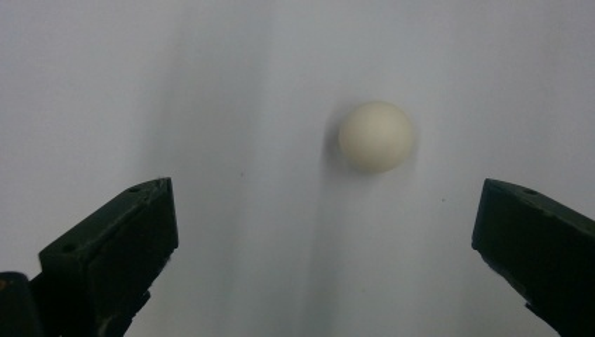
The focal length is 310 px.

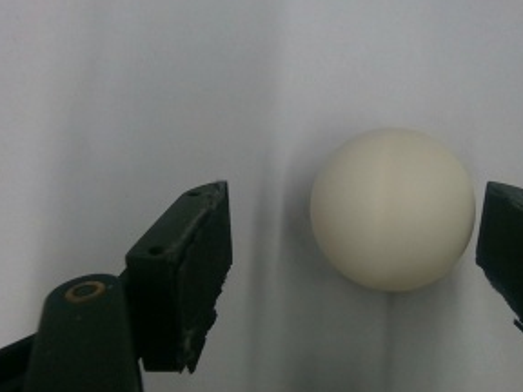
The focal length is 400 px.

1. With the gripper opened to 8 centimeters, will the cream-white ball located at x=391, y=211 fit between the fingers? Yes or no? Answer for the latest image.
yes
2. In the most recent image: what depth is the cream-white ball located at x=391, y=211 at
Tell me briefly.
The range from the camera to the cream-white ball located at x=391, y=211 is 8.5 centimeters.
